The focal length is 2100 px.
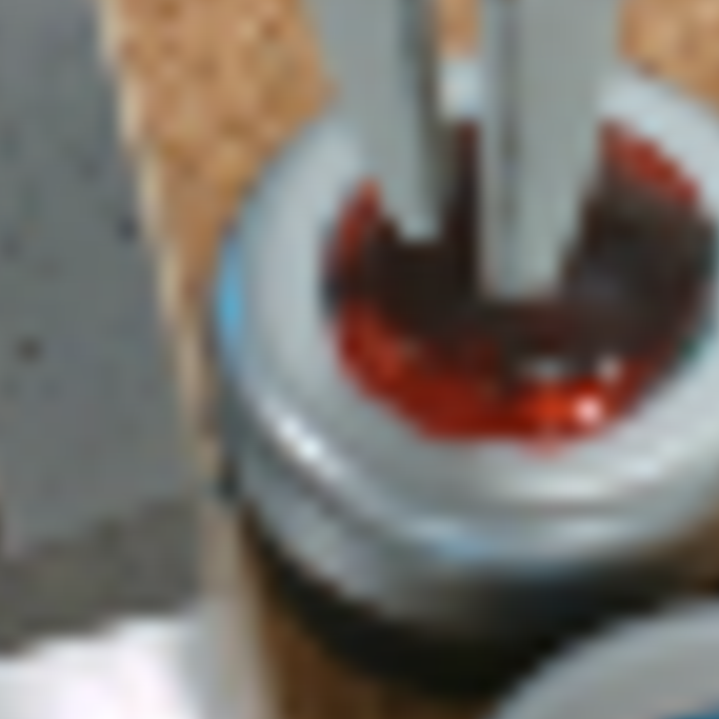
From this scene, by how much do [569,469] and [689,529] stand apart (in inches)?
0.59

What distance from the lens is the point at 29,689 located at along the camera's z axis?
2.313 feet

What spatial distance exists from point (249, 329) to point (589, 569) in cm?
4.4

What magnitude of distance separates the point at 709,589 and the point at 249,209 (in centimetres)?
6.5

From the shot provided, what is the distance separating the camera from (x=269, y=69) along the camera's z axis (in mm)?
290

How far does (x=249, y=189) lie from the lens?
23.5cm

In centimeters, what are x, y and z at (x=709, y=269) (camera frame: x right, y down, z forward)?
(3.7, -0.9, 22.1)

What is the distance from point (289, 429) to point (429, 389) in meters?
0.015

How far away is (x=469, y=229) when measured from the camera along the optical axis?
22.2 centimetres

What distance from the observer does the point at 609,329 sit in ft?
0.706

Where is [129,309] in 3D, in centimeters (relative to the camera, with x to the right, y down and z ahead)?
(-15.3, -3.4, 142.9)

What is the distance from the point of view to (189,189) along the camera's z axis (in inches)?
11.02

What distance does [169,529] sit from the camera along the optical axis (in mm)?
1613

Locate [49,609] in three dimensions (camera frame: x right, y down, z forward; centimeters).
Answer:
(-22.3, 18.0, 158.5)

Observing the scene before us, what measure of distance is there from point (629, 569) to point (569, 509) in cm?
1.0

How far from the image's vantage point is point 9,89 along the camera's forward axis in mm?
1252

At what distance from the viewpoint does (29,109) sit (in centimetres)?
127.1

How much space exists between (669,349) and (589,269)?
0.012m
